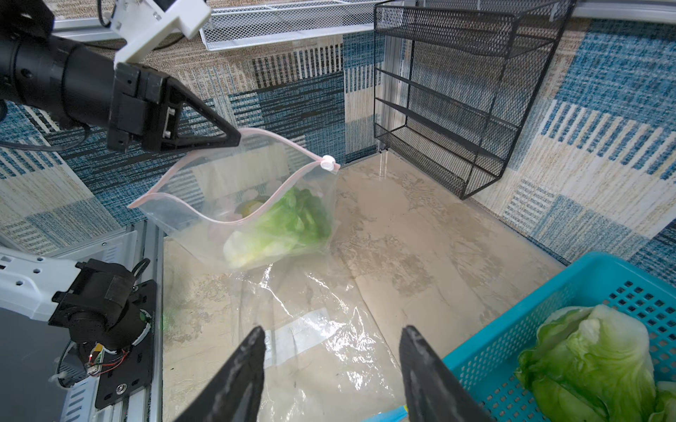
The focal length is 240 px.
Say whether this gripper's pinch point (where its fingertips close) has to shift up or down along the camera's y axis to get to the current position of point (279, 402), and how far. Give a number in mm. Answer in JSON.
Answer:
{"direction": "down", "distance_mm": 211}

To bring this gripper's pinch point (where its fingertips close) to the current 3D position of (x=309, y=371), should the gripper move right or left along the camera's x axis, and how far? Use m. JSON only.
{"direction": "left", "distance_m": 0.039}

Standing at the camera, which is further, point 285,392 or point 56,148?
point 56,148

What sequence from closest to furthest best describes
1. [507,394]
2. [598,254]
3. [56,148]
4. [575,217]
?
[507,394], [598,254], [575,217], [56,148]

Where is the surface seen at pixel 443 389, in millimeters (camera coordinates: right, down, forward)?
(31, 47, 66)

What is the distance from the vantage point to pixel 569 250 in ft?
1.565

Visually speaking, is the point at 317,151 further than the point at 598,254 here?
Yes

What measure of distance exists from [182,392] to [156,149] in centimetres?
34.7

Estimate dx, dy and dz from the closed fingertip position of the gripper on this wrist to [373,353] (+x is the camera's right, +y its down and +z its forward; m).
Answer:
(0.062, 0.165, 0.285)

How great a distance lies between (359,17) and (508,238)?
23.01 inches

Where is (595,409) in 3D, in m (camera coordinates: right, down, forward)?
(0.286, 0.205, 0.259)

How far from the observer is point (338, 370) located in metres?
0.366

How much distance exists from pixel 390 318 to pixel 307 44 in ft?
2.019

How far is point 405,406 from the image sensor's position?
29.0 cm

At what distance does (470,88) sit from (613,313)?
18.11 inches

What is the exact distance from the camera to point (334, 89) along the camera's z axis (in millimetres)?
691

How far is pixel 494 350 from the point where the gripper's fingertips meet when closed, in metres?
0.322

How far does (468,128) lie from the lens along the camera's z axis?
58.2 cm

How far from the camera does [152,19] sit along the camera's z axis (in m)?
0.201

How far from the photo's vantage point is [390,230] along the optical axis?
1.852ft

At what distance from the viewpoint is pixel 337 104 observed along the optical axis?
72.4 cm

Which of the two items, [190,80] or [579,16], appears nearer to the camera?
[579,16]

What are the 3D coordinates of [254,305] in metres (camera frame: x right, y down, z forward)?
(-0.152, 0.171, 0.450)

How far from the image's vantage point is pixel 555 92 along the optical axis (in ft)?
1.383

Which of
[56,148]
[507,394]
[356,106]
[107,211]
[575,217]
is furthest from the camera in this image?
[356,106]

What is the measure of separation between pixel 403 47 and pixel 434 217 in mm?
445

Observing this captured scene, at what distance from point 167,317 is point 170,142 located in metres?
0.365
